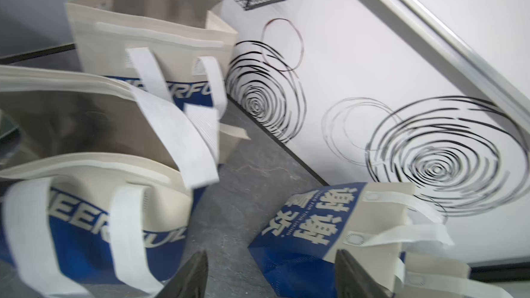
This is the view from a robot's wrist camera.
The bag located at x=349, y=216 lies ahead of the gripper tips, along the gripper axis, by 184 millimeters.
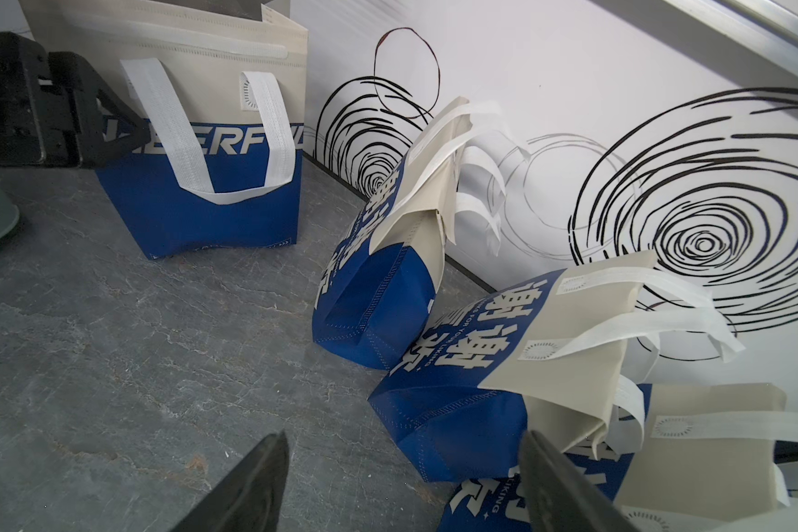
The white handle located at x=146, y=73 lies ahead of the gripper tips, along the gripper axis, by 214 millimeters.
